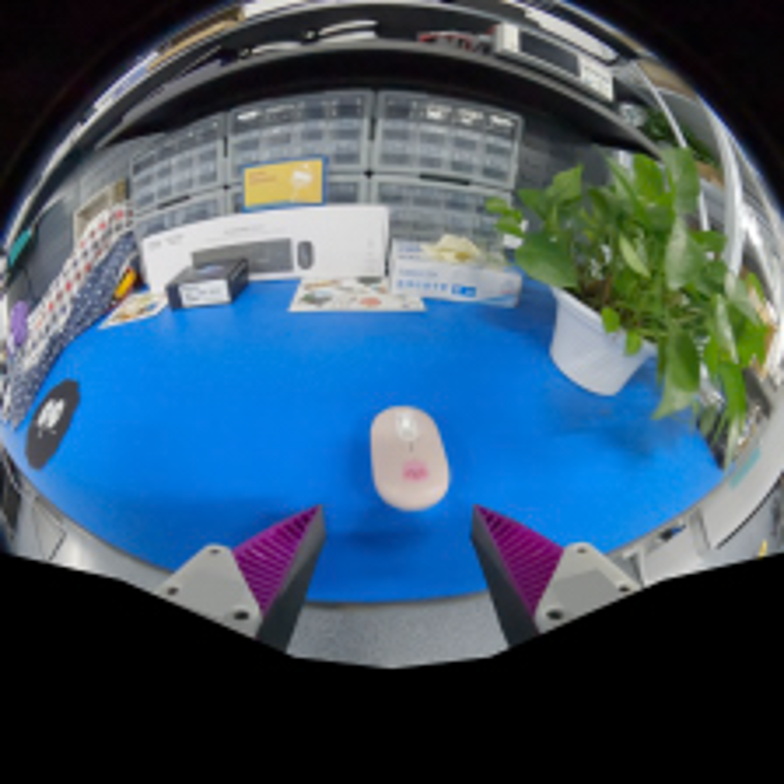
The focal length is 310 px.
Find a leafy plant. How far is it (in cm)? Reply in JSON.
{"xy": [631, 250], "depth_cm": 18.1}
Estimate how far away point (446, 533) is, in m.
0.212
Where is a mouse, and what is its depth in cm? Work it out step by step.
Pixel: (407, 446)
Edges: (372, 458), (446, 458)
Span in pixels = 446 - 372 = 74 px
Real span: about 5.7 cm
Distance = focal length * real span / span in pixels = 310 * 5.7 / 74 = 23.9 cm
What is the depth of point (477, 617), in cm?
79.5
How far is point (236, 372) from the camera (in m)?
0.332
